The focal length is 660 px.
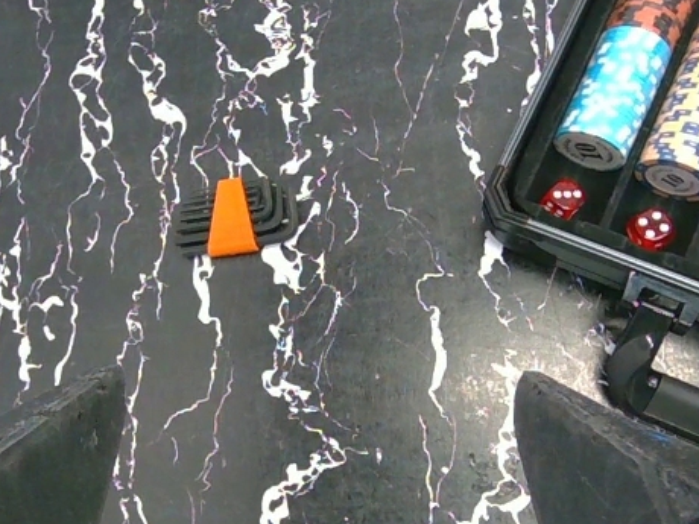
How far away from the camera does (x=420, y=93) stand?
0.43m

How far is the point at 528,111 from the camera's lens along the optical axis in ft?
1.16

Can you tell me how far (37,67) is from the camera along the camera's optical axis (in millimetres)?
491

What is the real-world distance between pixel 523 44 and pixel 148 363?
30.9 cm

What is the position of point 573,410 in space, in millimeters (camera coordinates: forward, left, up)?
(115, -39, -26)

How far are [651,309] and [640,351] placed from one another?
0.075 ft

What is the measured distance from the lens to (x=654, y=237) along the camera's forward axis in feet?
1.14

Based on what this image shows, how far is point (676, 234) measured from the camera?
14.10 inches

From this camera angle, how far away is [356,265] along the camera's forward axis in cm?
40.0

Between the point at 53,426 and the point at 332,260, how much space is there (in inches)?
11.77

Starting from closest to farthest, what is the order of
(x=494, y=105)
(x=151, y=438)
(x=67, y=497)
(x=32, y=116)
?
(x=67, y=497), (x=151, y=438), (x=494, y=105), (x=32, y=116)

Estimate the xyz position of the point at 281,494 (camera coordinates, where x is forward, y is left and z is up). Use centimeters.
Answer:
(36.6, 3.9, -13.3)

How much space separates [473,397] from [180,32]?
1.066 ft

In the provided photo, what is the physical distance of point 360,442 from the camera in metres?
0.37

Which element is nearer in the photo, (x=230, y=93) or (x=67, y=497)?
(x=67, y=497)

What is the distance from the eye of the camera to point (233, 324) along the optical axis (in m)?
0.40

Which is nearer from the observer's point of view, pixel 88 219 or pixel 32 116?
pixel 88 219

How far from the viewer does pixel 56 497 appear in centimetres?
10.9

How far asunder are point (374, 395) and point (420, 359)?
3.3 centimetres

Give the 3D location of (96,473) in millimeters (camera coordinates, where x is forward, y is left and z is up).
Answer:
(129, 51, -43)

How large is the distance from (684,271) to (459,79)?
0.596 ft

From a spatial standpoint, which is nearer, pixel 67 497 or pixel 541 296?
pixel 67 497

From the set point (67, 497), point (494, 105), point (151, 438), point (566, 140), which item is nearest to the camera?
point (67, 497)
